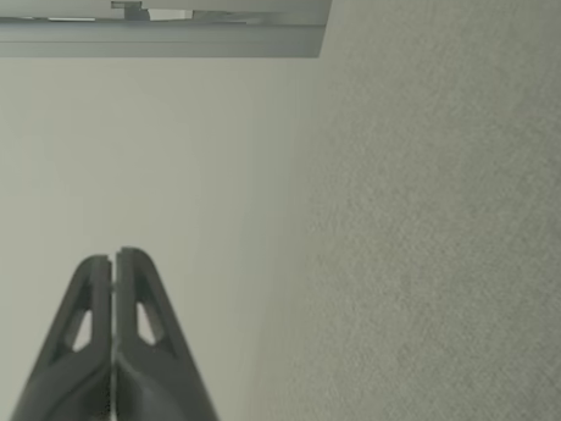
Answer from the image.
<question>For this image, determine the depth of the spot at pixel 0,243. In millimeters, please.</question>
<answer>The depth is 647 millimeters.</answer>
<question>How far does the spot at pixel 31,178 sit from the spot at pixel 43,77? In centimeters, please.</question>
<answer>Roughly 11.5 centimeters in a straight line.</answer>
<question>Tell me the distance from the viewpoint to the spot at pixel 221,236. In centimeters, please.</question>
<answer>Looks like 74.1 centimeters.</answer>
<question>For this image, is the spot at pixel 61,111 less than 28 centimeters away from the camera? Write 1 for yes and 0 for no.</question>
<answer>0</answer>
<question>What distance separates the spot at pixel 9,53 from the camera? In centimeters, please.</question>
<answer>54.5 centimeters from the camera.</answer>
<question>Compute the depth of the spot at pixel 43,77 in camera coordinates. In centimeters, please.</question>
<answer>Close to 56.9 centimeters.</answer>
